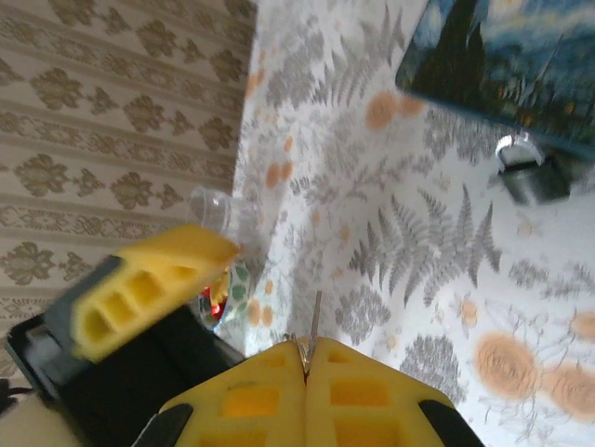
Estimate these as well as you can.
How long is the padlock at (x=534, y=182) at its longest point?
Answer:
4.7 cm
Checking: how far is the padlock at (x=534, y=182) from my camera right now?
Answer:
21.5 cm
